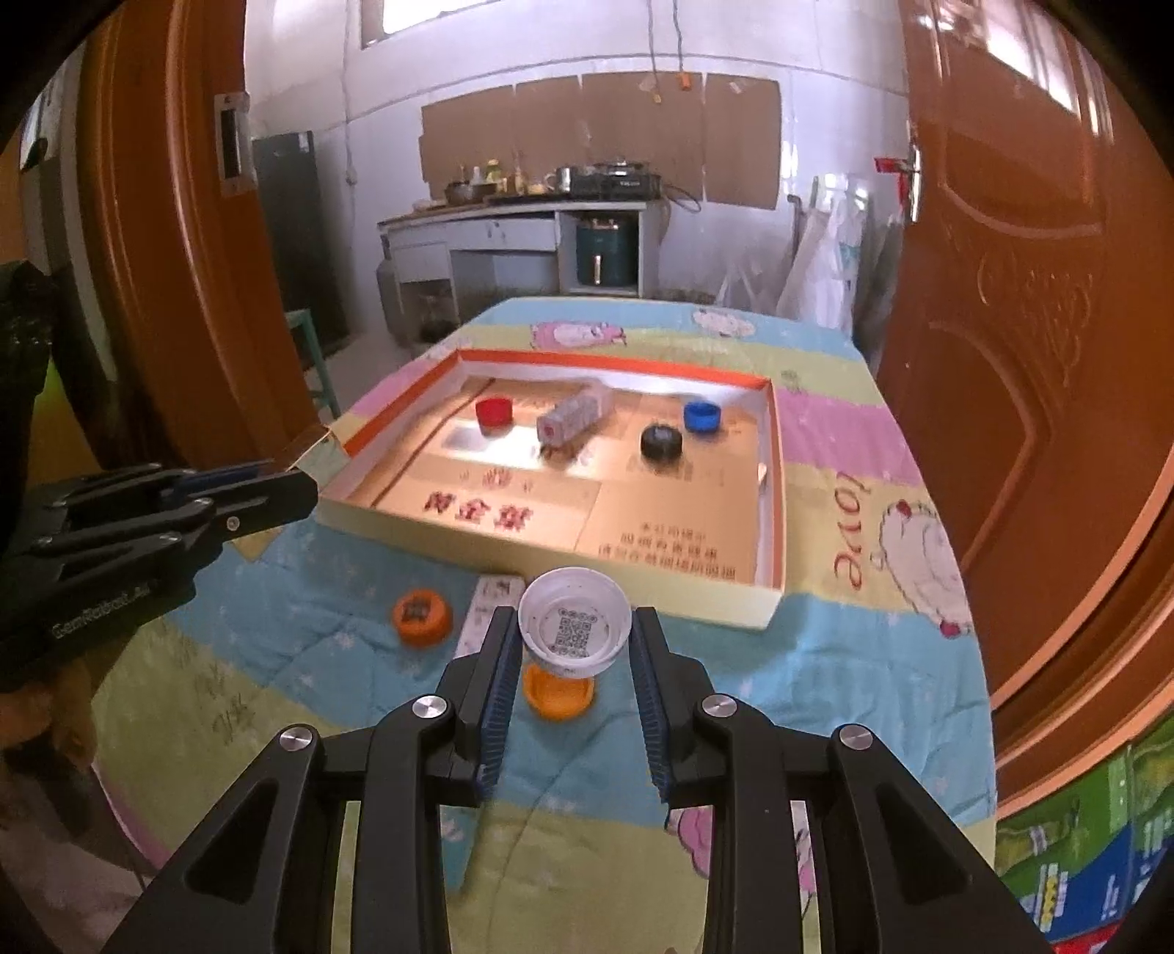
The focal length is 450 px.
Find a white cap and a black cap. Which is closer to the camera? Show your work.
White cap: pixel (574, 622), depth ≈ 12.3 cm
Black cap: pixel (661, 443), depth ≈ 30.6 cm
Depths: 12.3 < 30.6
Closer: white cap
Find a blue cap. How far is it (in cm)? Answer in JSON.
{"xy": [703, 415], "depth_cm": 35.2}
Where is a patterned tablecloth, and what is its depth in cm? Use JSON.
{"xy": [844, 661], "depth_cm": 19.0}
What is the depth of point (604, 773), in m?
0.162
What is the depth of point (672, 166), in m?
1.590
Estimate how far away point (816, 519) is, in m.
0.266
